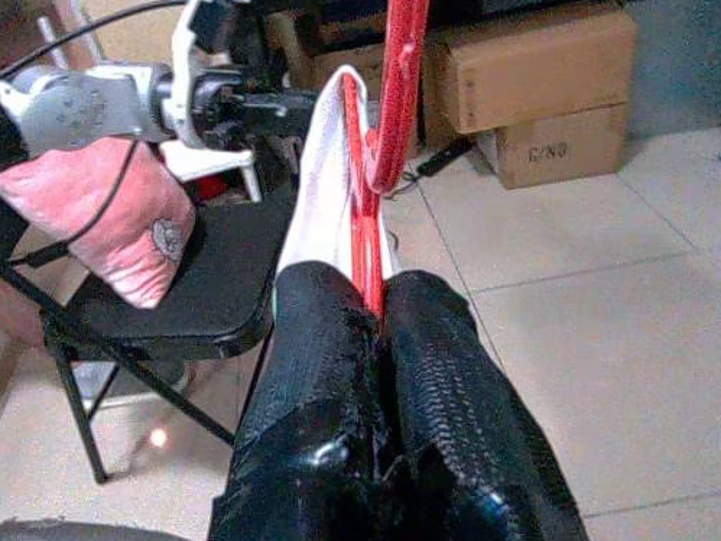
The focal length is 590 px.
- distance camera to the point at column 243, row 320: 90.5 cm
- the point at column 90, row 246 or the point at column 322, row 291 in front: the point at column 322, row 291
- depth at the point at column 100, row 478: 111.6 cm
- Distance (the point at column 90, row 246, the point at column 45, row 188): 10.8 cm
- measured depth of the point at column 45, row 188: 83.7 cm
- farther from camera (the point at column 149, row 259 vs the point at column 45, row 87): the point at column 149, row 259
